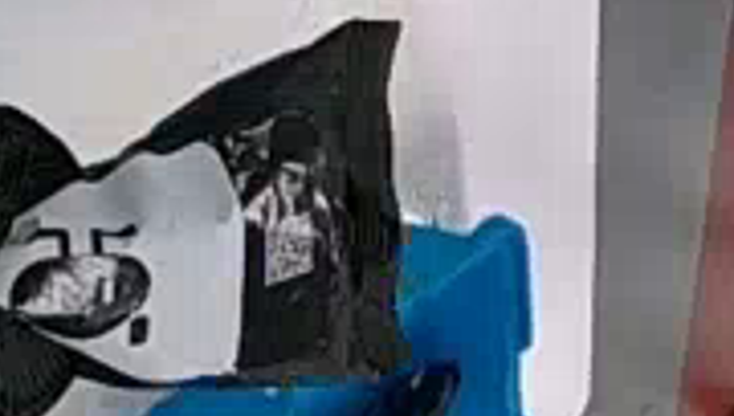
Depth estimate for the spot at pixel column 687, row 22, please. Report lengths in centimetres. 243.5 centimetres
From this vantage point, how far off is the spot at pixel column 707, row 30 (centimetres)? 254.0 centimetres
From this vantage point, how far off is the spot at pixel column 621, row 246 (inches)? 107.9 inches
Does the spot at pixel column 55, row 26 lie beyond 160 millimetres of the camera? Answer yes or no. yes
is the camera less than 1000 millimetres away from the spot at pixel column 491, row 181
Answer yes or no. yes
